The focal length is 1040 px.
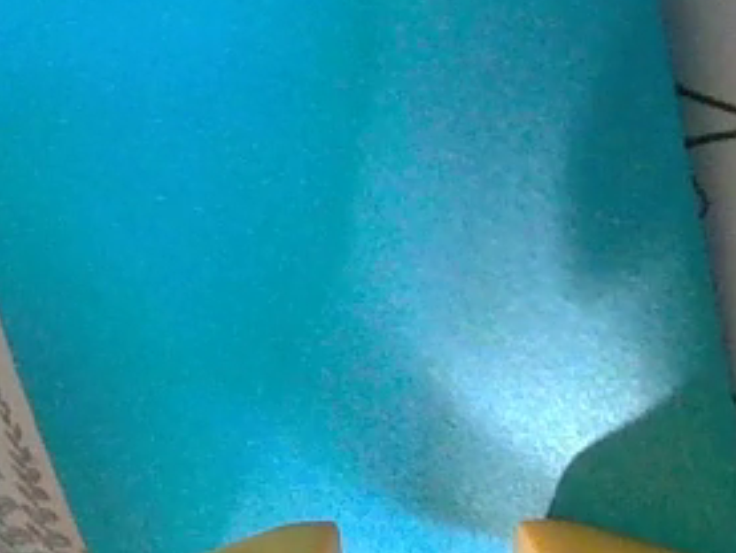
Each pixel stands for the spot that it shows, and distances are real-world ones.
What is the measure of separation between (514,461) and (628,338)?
1.9 cm

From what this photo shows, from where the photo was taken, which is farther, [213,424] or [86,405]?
[86,405]

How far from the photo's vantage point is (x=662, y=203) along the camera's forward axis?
0.069 m

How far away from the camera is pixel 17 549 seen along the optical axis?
0.195 meters

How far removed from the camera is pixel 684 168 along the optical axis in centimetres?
6.7

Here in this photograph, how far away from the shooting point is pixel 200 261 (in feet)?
0.357

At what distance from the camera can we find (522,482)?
0.089 m

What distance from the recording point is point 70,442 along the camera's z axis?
15.0 centimetres

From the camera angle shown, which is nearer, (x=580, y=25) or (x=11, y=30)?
(x=580, y=25)

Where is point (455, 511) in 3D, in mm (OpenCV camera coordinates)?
(8, 21, 97)

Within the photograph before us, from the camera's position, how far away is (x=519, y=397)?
3.35 inches

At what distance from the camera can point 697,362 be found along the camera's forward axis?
72 mm

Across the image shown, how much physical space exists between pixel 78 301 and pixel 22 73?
0.029 metres

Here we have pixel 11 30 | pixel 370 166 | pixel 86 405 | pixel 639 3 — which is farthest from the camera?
pixel 86 405

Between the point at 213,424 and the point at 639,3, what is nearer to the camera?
the point at 639,3

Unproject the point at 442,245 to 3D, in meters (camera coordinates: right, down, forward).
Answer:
(0.006, -0.003, 0.084)

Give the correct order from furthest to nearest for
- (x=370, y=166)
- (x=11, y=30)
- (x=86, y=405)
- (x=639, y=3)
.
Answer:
(x=86, y=405) → (x=11, y=30) → (x=370, y=166) → (x=639, y=3)

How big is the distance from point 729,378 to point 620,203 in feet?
0.047

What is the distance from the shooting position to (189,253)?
0.109 meters

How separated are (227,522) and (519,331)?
0.059 meters

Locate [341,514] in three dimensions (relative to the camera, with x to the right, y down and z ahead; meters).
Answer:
(-0.003, 0.024, 0.110)

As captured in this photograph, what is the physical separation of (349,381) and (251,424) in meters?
0.020
